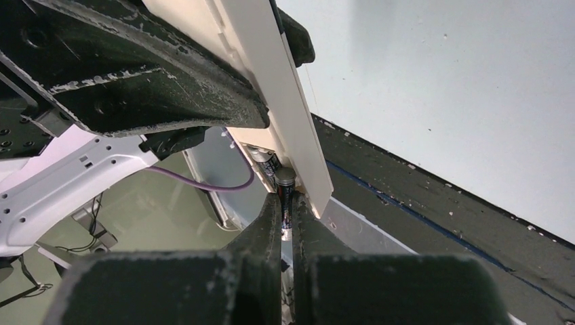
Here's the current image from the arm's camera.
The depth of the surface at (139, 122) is 110 mm.
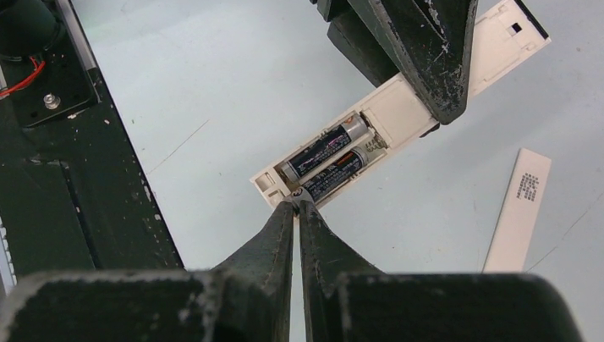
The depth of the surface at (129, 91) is 353 mm.
